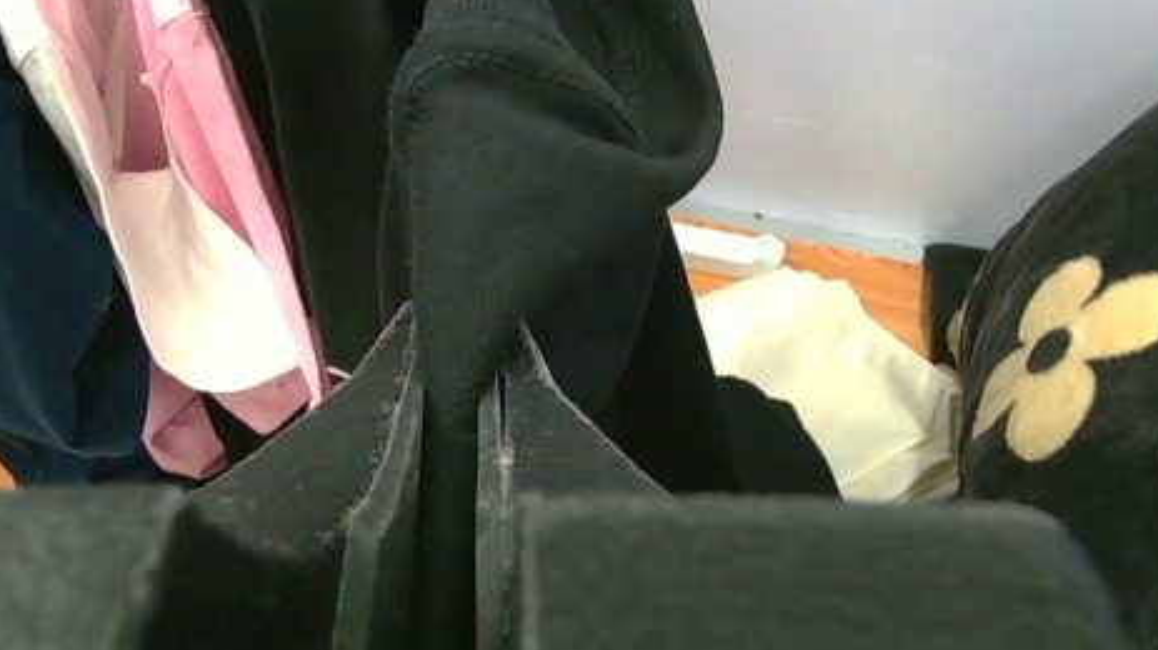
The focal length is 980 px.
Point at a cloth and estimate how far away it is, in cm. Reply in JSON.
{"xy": [226, 283], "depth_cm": 42.2}
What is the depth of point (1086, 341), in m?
0.401
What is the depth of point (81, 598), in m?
0.032
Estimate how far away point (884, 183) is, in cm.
75.7
